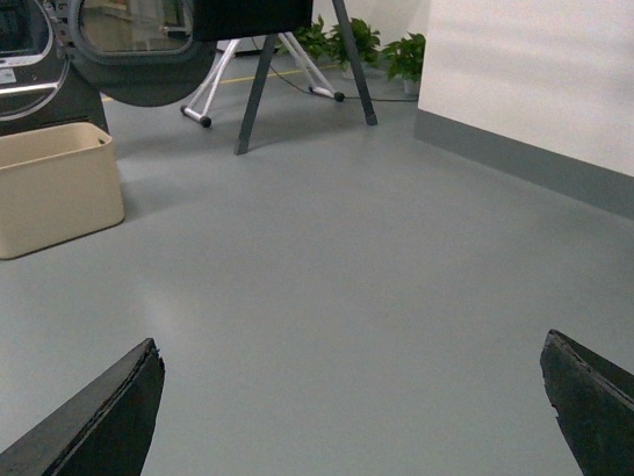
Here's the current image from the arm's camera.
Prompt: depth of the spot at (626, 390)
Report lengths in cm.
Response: 7.9cm.

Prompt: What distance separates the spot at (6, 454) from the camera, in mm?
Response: 65mm.

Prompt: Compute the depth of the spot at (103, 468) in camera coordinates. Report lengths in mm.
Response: 75mm.

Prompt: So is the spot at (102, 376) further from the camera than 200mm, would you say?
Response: Nope.

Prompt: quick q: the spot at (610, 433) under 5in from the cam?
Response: Yep.

